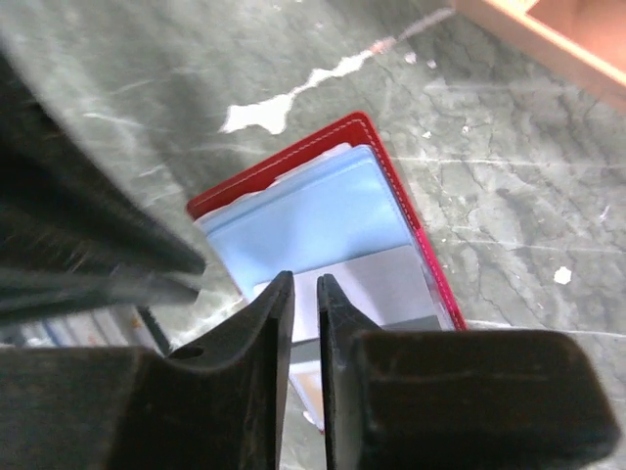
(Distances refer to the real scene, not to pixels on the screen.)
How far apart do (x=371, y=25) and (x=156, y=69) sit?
0.104m

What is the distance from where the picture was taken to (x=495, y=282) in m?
0.173

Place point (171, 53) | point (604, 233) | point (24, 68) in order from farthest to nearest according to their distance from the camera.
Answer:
point (24, 68) > point (171, 53) > point (604, 233)

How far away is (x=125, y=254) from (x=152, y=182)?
0.095 metres

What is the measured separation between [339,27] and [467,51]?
0.167ft

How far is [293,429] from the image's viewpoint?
241mm

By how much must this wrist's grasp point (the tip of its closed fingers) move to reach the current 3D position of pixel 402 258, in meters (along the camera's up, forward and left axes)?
(0.005, 0.020, -0.039)

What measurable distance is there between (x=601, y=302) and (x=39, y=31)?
0.974ft

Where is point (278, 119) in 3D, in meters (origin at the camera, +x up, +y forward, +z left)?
(0.051, 0.175, 0.019)

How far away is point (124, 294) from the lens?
4.85 inches

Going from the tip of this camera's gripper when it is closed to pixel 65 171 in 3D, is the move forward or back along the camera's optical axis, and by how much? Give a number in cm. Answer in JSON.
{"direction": "back", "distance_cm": 4.5}

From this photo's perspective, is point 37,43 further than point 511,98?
Yes

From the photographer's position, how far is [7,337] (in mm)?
289

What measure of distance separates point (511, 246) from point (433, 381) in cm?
15.3

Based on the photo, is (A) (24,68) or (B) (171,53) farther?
(A) (24,68)

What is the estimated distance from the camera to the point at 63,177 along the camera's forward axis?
10.4cm

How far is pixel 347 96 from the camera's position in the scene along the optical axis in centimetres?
16.3

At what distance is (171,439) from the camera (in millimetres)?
36

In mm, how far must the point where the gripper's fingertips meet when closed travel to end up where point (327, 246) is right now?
31

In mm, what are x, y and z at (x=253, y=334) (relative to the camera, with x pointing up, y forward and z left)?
(-23, 85, 15)

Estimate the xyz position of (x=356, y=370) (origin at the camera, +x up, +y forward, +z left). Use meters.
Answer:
(-0.012, 0.034, -0.003)

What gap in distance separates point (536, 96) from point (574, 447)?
0.147 m

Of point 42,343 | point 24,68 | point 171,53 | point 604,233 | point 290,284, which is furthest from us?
point 42,343

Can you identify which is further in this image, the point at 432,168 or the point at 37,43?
the point at 37,43

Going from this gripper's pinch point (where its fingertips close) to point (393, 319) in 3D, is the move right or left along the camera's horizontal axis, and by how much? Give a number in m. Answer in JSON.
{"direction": "right", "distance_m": 0.037}

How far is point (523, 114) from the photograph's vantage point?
0.147m

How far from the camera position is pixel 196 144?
191 millimetres
